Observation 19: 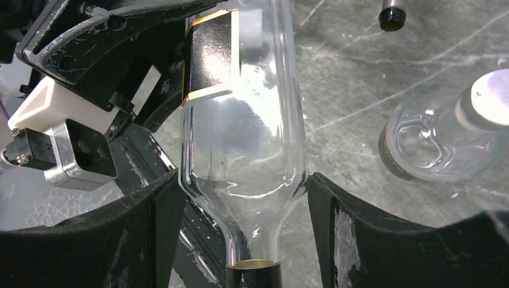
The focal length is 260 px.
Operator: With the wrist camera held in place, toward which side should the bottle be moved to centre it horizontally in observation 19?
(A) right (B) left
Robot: (B)
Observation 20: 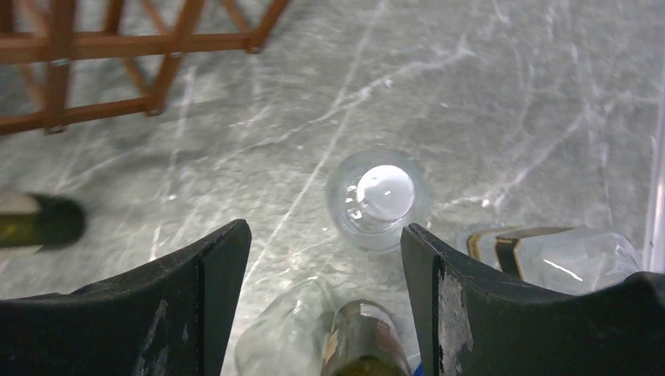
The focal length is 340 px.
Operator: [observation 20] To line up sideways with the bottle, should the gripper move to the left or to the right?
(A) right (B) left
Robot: (B)
